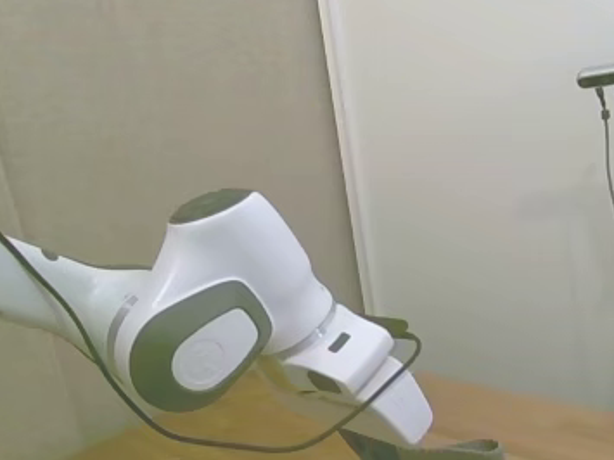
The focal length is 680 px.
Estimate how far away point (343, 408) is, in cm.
61.5
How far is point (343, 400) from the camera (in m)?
0.608
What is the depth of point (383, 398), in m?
0.556
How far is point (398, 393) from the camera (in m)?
0.566
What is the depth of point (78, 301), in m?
0.553
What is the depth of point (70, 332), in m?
0.554
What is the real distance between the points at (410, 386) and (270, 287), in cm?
14.6
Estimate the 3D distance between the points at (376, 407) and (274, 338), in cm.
10.1
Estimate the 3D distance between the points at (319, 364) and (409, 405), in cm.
8.5
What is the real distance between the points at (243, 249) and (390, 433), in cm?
20.5
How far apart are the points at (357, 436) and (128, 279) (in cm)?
26.0
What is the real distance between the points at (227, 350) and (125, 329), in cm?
7.5
